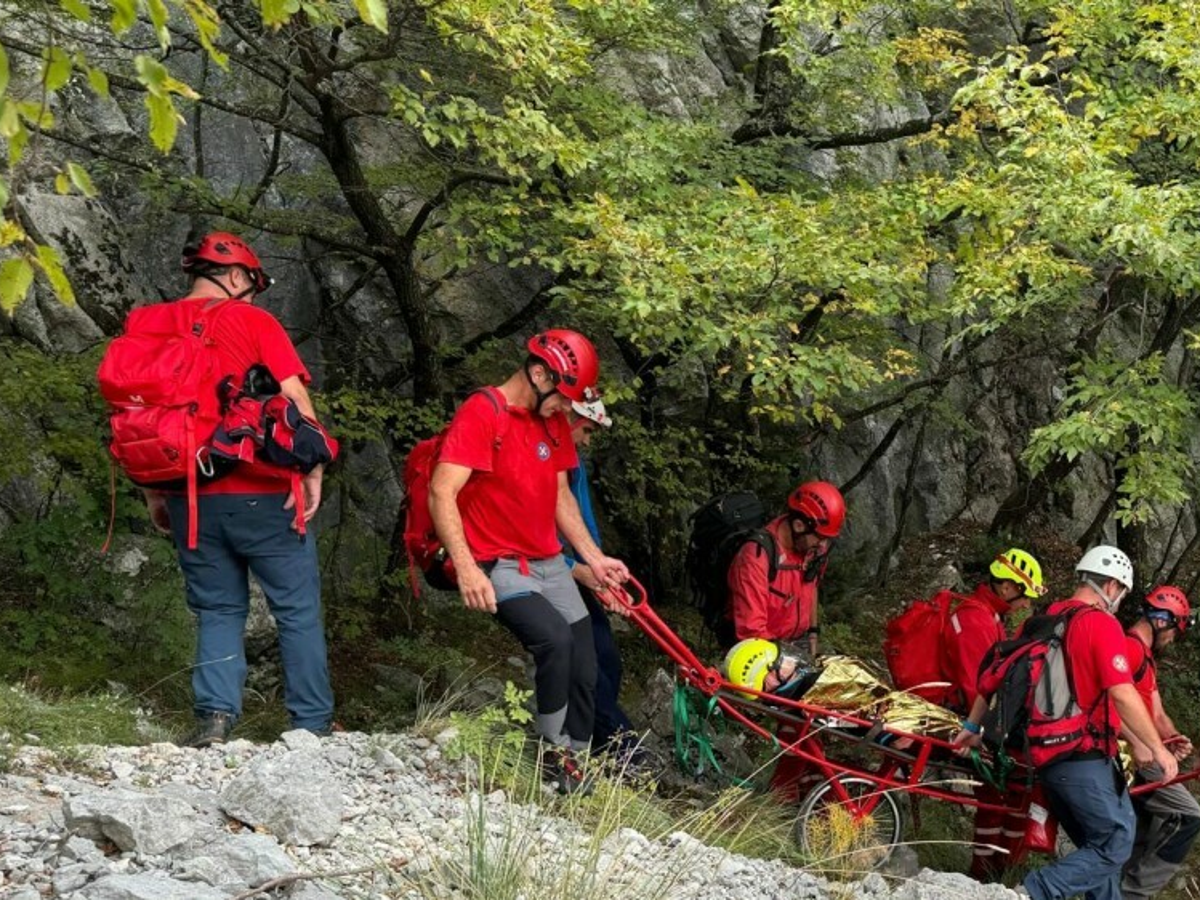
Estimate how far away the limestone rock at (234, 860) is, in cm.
347.5
